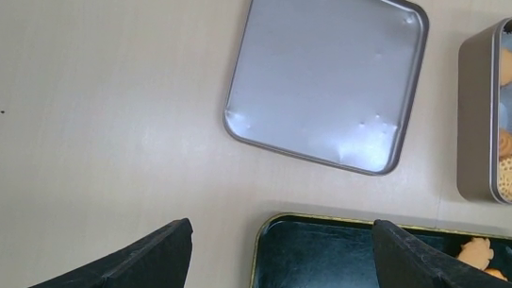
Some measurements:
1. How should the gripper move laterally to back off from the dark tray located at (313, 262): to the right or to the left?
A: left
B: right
A
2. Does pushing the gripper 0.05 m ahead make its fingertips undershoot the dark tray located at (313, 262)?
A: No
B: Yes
B
